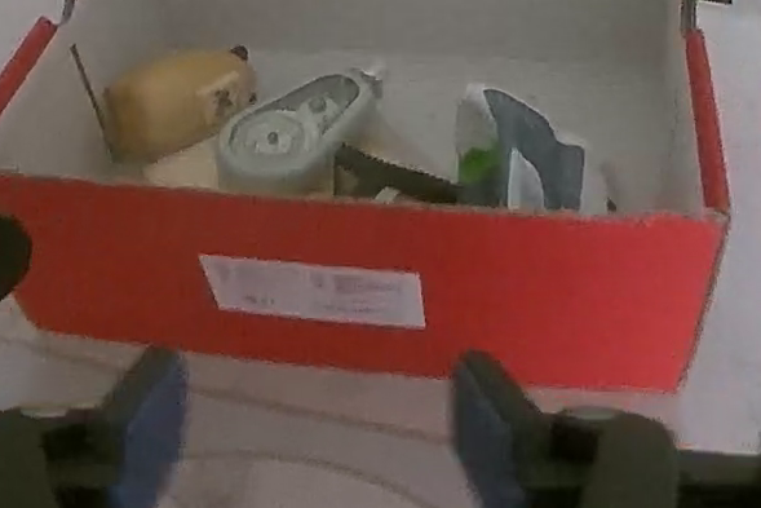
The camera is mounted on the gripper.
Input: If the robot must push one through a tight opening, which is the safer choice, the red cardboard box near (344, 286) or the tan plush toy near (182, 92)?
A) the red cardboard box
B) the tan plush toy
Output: B)
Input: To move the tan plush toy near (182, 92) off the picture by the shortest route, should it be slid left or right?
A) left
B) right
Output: A)
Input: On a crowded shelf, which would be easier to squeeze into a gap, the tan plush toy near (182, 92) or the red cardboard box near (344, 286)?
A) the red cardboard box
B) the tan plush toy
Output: B)
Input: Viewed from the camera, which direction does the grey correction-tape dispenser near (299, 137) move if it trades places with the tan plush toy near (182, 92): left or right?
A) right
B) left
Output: B)
